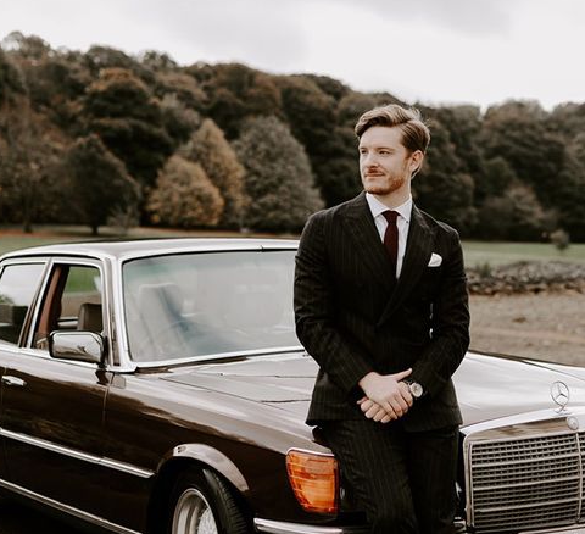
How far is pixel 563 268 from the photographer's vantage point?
5586 centimetres

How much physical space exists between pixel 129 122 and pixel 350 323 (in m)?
66.0

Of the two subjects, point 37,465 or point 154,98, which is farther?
point 154,98

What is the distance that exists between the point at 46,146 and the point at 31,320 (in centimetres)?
6022

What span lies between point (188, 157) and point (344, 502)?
6722 centimetres

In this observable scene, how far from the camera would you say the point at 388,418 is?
359cm

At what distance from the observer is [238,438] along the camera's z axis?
13.4 feet

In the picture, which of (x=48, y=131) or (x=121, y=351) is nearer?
(x=121, y=351)

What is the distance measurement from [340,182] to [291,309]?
74476 millimetres

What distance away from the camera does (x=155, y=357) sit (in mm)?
4974

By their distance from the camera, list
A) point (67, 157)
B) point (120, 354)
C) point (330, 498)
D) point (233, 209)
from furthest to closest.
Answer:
point (233, 209), point (67, 157), point (120, 354), point (330, 498)

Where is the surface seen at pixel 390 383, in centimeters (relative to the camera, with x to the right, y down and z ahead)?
(34, 41, 358)

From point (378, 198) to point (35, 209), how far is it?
203ft

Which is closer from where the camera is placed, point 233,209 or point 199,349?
point 199,349

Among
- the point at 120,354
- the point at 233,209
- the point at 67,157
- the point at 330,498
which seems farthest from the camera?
the point at 233,209

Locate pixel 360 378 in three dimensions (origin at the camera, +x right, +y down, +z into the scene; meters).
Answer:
(0.24, 0.39, 3.60)

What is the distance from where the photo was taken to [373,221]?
12.3ft

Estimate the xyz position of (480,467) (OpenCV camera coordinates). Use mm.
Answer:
(722, 767, 3953)

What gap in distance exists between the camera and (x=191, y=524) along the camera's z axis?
4431mm

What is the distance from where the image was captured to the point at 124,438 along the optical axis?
4.69 metres

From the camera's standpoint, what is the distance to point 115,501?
4.76 meters

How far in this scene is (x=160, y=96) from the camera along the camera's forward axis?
7804cm

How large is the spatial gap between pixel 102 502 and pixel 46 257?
177 cm
